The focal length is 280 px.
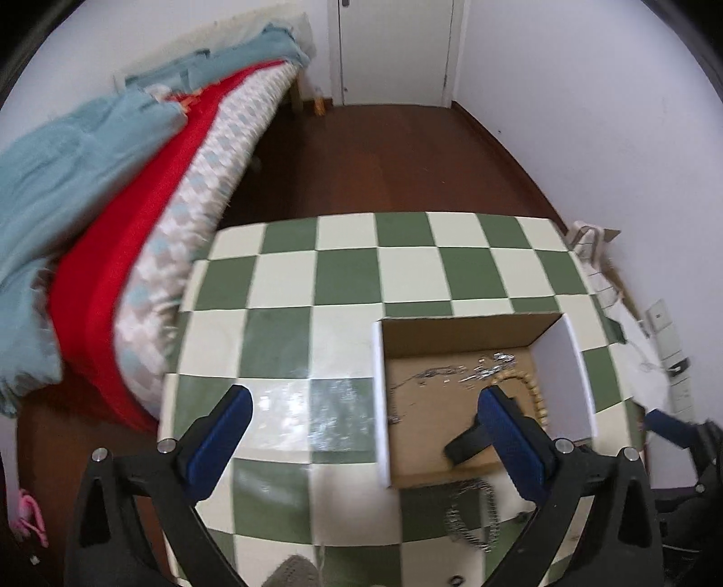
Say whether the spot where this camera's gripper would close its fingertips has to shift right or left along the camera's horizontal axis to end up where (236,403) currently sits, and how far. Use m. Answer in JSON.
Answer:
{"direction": "left", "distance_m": 0.047}

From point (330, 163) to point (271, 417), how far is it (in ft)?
4.214

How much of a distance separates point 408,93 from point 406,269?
211.1cm

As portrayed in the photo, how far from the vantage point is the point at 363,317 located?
28.8 cm

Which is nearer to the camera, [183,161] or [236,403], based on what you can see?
[236,403]

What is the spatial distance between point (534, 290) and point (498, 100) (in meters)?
1.564

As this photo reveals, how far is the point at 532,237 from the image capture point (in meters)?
0.357

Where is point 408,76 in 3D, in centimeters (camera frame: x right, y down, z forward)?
(33.3, -172.5, 152.6)

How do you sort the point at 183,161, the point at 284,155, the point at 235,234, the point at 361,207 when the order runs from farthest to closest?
the point at 284,155
the point at 361,207
the point at 183,161
the point at 235,234

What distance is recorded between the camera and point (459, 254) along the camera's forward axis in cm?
33.3

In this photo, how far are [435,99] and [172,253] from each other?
224.8 centimetres

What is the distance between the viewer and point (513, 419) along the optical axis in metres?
0.080

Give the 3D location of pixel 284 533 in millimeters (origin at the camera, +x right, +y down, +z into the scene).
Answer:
(-70, 200, 176)

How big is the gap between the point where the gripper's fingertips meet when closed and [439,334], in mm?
117

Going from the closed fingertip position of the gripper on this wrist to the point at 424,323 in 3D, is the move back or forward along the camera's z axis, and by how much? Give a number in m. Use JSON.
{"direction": "forward", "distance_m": 0.080}

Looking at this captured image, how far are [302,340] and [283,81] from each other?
1.293 meters

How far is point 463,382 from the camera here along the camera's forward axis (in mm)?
249

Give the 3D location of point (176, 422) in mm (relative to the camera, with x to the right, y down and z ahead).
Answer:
(-196, 122, 222)

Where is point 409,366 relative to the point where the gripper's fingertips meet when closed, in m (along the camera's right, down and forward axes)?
(0.044, 0.023, 0.128)

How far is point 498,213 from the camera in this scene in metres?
1.059

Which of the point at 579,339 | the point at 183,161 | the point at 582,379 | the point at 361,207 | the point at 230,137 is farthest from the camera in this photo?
the point at 361,207

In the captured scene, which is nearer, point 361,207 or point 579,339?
point 579,339

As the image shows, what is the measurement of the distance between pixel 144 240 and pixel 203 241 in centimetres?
10.7

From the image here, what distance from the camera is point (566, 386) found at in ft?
0.646

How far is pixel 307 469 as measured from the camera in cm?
21.0

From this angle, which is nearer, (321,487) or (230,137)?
(321,487)

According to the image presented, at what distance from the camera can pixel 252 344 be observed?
0.891ft
